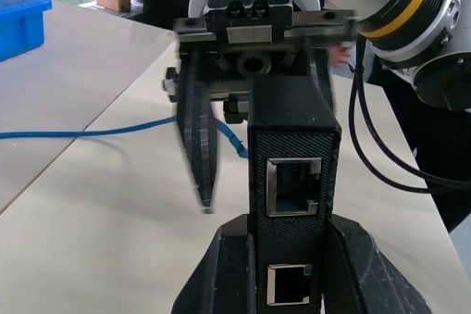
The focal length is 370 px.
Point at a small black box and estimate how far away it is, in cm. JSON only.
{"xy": [291, 159], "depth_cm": 7.9}
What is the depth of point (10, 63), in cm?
45.1
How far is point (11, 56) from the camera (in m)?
0.461
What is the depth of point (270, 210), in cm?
8.3
